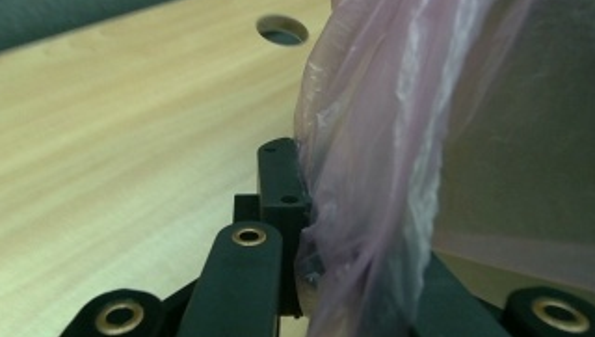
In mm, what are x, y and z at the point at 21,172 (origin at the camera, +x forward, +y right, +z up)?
(220, -161, -2)

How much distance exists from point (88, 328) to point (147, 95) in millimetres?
254

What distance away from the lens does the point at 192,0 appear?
37.2cm

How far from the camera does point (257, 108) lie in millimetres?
300

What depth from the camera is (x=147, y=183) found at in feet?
0.778

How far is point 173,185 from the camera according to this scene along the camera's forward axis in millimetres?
240

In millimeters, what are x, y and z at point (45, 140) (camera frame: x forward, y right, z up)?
(238, -157, 17)

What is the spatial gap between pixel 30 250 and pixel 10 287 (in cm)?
2.0

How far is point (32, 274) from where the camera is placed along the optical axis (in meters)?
0.188

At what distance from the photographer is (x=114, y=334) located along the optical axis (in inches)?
2.05

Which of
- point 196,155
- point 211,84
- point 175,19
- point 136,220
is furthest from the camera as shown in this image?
point 175,19

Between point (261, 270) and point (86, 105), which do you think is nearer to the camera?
point (261, 270)

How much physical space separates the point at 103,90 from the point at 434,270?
27.3 centimetres

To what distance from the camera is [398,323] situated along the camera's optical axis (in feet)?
0.200

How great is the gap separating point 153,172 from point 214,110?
0.229ft

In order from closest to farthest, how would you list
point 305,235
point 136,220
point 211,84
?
point 305,235
point 136,220
point 211,84

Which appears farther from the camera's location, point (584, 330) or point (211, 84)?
point (211, 84)

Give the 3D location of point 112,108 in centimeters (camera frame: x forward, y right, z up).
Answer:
(26.6, -12.7, 4.1)

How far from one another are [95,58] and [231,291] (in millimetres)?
293

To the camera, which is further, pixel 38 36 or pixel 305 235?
pixel 38 36

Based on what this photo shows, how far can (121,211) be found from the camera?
221 mm

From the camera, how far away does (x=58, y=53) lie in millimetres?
288

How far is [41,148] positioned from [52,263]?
0.261 feet
